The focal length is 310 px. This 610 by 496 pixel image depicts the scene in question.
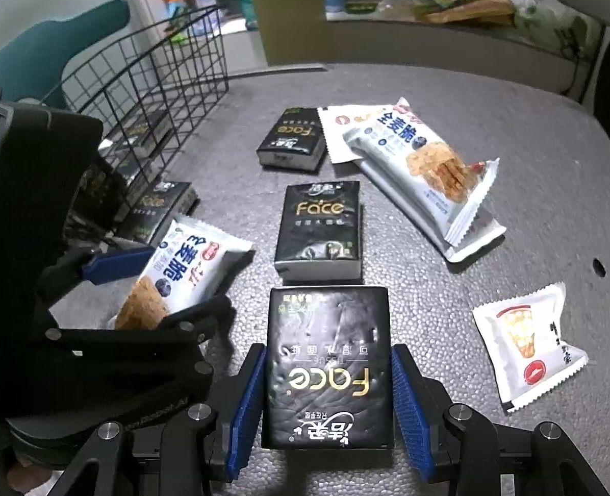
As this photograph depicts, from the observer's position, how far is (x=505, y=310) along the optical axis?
141 millimetres

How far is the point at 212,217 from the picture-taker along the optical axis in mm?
230

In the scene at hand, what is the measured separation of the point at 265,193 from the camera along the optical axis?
0.23 metres

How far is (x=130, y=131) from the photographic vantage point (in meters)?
0.30

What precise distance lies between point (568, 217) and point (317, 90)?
0.27m

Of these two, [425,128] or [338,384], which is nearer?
[338,384]

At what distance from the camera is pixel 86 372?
8.2cm

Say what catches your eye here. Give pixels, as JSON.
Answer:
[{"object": "black wire basket", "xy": [164, 71]}]

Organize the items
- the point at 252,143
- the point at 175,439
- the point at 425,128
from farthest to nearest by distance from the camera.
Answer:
the point at 252,143
the point at 425,128
the point at 175,439

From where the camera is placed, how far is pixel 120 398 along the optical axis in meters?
0.08

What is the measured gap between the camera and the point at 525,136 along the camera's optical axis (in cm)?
22.7

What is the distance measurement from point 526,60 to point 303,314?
0.93m

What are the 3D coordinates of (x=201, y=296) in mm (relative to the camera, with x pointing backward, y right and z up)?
(-174, -60, -27)

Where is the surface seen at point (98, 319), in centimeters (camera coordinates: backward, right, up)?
(-19.8, -16.0, -5.1)

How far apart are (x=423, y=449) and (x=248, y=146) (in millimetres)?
266

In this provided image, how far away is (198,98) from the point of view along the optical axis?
35.9cm

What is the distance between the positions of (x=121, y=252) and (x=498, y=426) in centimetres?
20.4
